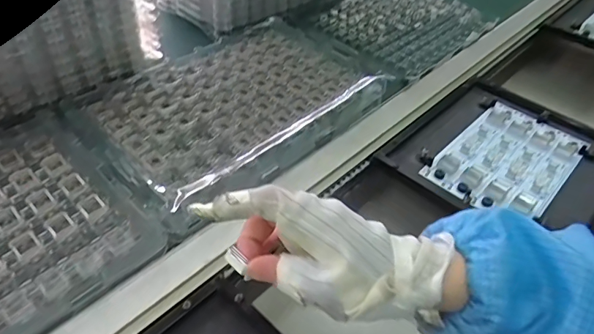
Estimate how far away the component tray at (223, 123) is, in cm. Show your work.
Opposite edges: (161, 219), (394, 76)
Physical size ~ 33.9 cm
Size in the image = sqrt((394 - 161)**2 + (219 - 76)**2) = 273 px
Focal length ~ 430 px
Depth = focal length * physical size / size in the image = 430 * 33.9 / 273 = 53.4 cm
